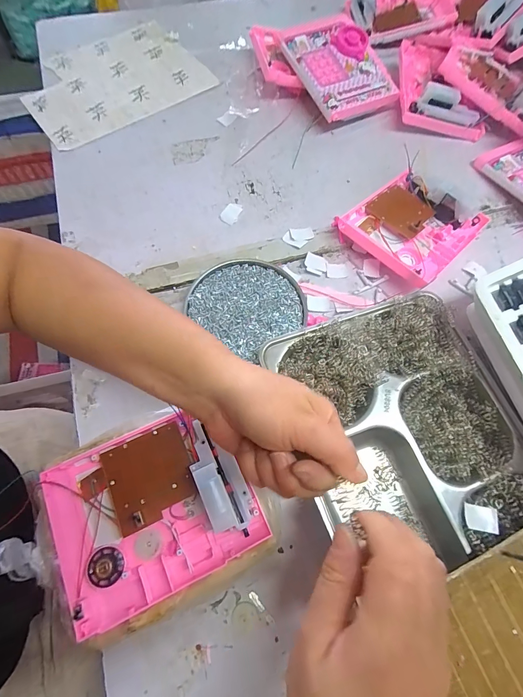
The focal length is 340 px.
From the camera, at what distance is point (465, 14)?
586 millimetres

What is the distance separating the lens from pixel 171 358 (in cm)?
24.4

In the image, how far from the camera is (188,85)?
1.807 ft

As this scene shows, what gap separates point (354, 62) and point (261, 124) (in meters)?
0.16

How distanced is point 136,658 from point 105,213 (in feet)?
1.57

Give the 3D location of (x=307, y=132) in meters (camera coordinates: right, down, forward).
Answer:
(0.068, -0.323, 0.511)

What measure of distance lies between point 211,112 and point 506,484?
2.007ft

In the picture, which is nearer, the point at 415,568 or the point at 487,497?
the point at 415,568

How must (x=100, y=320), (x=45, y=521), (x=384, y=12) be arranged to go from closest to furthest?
(x=100, y=320)
(x=45, y=521)
(x=384, y=12)

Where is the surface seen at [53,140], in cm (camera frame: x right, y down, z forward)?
(-30.1, -30.1, 49.5)

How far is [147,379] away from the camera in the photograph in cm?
26.2

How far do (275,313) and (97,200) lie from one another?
0.955ft

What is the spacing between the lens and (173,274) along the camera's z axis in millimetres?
417

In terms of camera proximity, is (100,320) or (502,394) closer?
(100,320)

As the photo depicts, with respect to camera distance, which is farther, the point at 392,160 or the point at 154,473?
the point at 392,160

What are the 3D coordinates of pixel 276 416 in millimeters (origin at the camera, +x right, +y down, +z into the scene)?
(9, 42, 211)

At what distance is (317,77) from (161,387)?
0.51m

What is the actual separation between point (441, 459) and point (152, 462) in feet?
0.88

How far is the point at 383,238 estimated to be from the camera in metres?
0.43

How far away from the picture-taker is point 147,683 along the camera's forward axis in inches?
11.00

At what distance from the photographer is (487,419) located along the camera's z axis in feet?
1.11

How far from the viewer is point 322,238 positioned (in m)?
0.45

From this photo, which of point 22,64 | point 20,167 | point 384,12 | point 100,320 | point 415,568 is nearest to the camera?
point 415,568
